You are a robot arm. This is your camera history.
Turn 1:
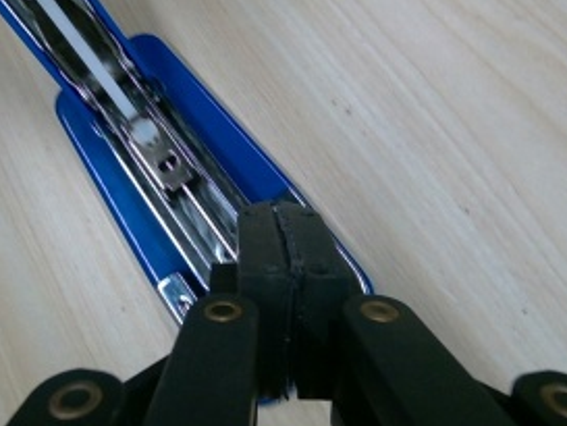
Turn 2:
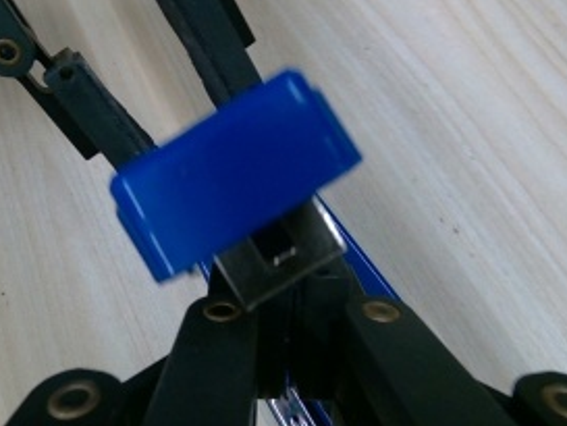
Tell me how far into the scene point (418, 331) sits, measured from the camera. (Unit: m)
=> 0.071m
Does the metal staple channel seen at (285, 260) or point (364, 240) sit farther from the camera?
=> point (364, 240)
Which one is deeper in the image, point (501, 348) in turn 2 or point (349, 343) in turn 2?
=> point (501, 348) in turn 2
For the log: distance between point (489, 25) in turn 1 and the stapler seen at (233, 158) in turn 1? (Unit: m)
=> 0.104m
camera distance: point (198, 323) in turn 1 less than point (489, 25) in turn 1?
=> yes
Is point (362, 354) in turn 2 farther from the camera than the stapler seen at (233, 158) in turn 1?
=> no
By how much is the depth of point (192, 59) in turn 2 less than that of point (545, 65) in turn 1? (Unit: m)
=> 0.059m
